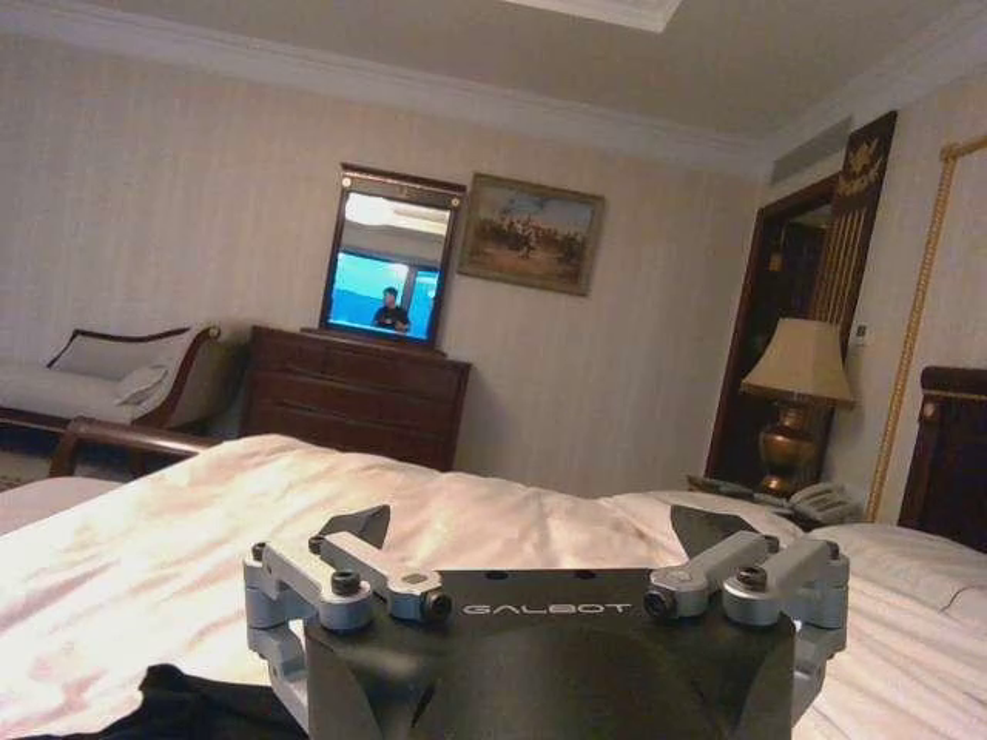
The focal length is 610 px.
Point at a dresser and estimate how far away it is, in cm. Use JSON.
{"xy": [344, 393], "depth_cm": 314.1}
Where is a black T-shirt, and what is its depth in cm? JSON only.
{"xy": [389, 316], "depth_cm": 357.3}
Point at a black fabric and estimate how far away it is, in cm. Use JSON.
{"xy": [182, 705], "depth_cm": 50.4}
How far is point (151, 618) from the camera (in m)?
0.709
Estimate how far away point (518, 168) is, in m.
3.591
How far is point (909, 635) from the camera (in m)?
0.843
